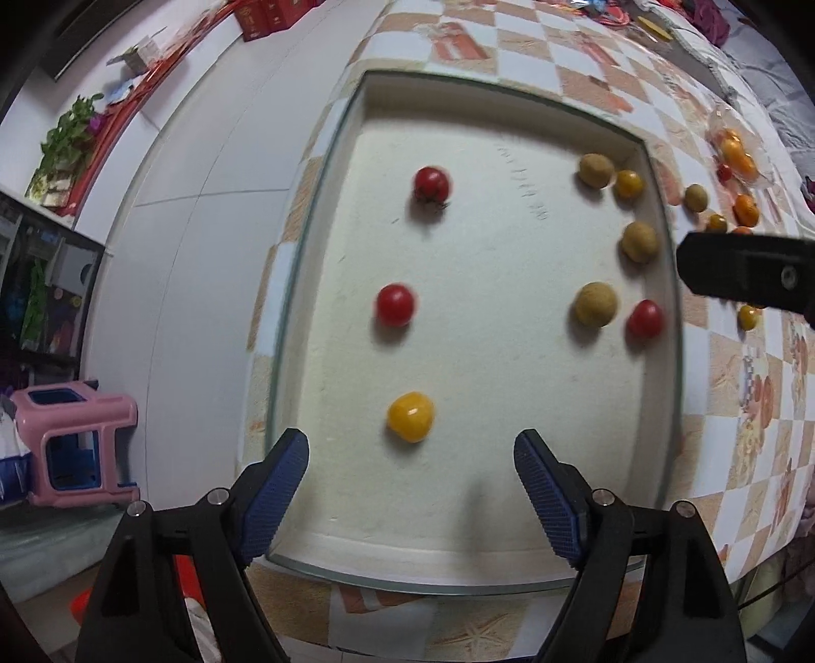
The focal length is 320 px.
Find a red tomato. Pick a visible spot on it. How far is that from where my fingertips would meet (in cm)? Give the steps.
Where the fingertips would meet: pixel (409, 429), depth ≈ 13.1 cm
Red tomato: pixel (395, 300), depth ≈ 14.2 cm
Ahead = object depth − fingertip depth = 14.2 − 13.1 = 1.1 cm
Right of the fingertips ≈ -0.7 cm
Down from the fingertips ≈ -5.6 cm
Distance = √(ahead² + right² + down²) = √(1.1² + (-0.7)² + (-5.6)²) = 5.7 cm
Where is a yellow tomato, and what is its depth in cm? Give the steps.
Location: (411, 413)
Edges: (397, 434), (427, 396)
Apparent span = √((427 − 397)² + (434 − 396)²) = 48 px
Physical span ≈ 2.2 cm
Depth = focal length × physical span / apparent span = 320 × 2.2 / 48 = 14.7 cm
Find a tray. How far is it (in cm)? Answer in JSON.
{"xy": [434, 516], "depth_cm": 14.8}
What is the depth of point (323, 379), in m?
0.16
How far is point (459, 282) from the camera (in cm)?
16.1
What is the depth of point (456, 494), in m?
0.15
